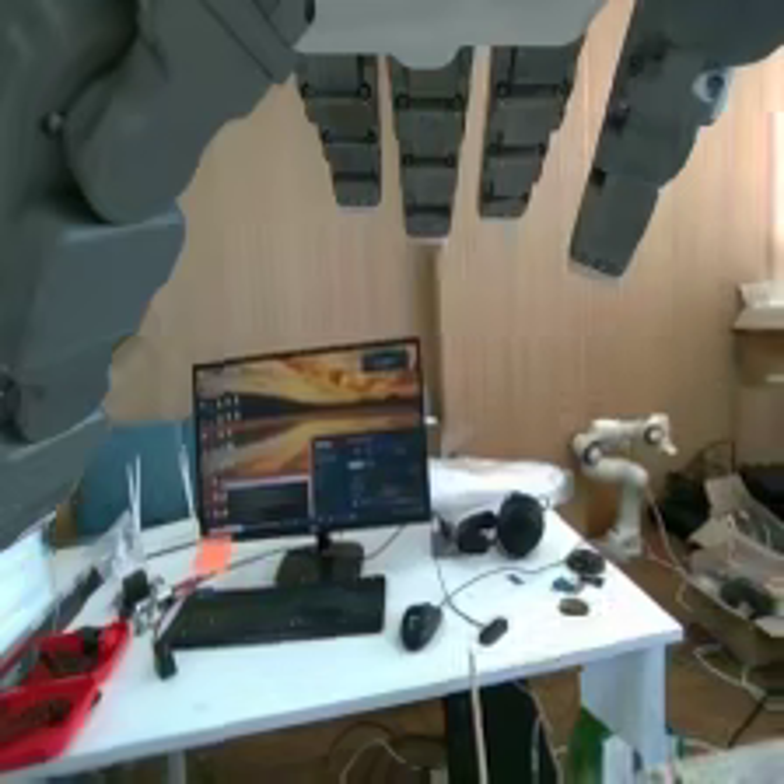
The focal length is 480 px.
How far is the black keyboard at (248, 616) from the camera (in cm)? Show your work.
Physical size ≈ 43.7 cm
Edge pixels: (168, 624), (384, 604)
Apparent size = sqrt((384 - 168)^2 + (624 - 604)^2) = 217 px
Depth = focal length * physical size / apparent size = 480 * 43.7 / 217 = 96.7 cm
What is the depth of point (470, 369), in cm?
259.8
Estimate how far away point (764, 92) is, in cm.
283.7
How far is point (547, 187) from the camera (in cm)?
262.6
